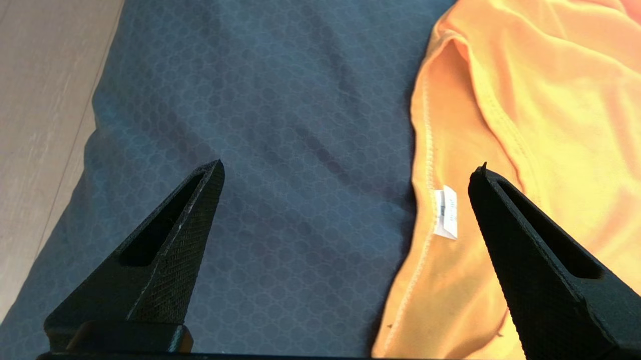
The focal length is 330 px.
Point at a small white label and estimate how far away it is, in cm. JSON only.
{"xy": [446, 195], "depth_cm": 17.1}
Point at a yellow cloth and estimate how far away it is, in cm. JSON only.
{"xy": [526, 100], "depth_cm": 17.8}
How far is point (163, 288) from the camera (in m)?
0.073
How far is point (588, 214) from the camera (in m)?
0.178
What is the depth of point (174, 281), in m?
0.079
